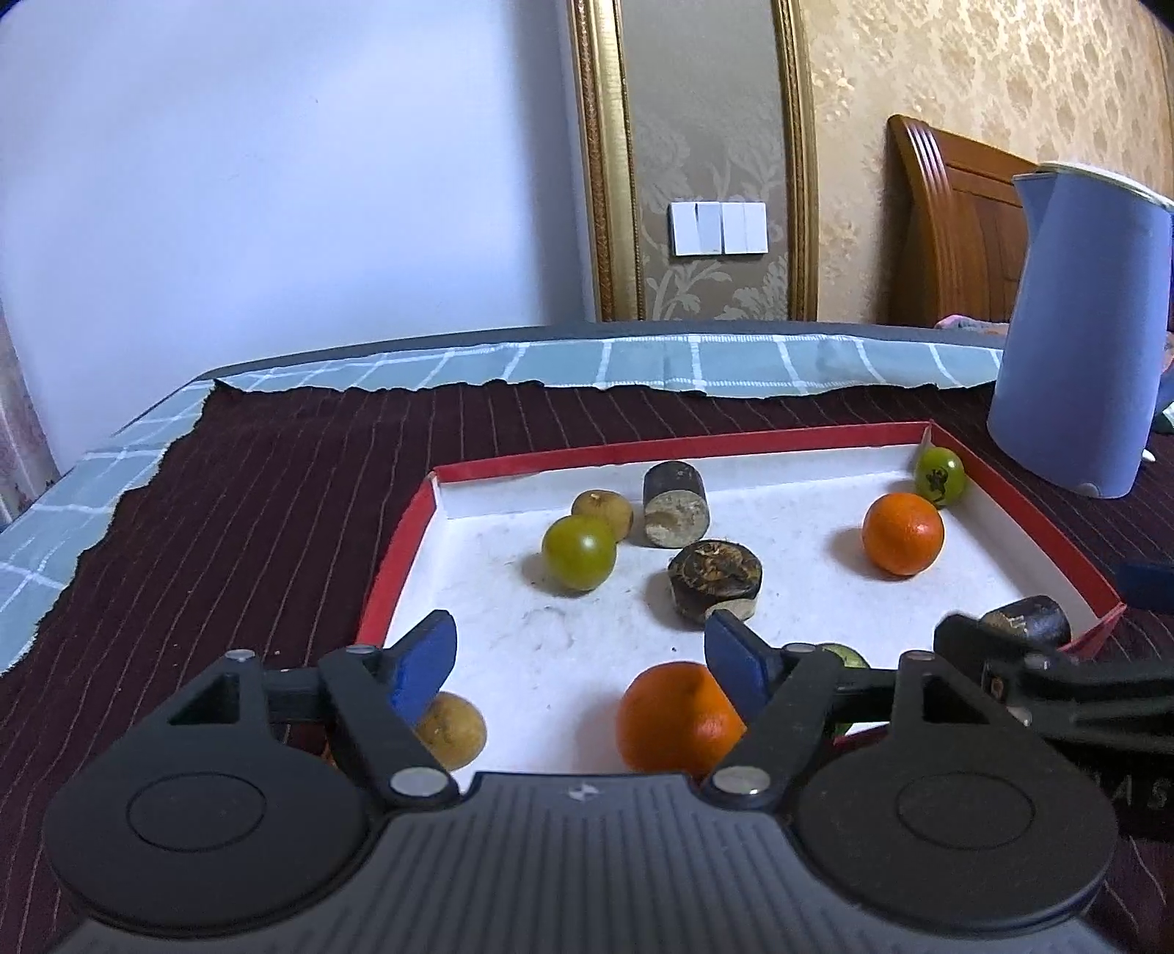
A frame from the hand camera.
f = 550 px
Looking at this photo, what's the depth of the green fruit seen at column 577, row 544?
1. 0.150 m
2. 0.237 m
2
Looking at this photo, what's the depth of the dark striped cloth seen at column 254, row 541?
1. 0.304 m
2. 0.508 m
1
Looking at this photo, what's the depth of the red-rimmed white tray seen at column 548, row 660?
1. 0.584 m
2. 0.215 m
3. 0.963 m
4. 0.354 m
2
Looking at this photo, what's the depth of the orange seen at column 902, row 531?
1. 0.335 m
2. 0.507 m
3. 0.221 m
3
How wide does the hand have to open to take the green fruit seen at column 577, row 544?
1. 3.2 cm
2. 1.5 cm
1
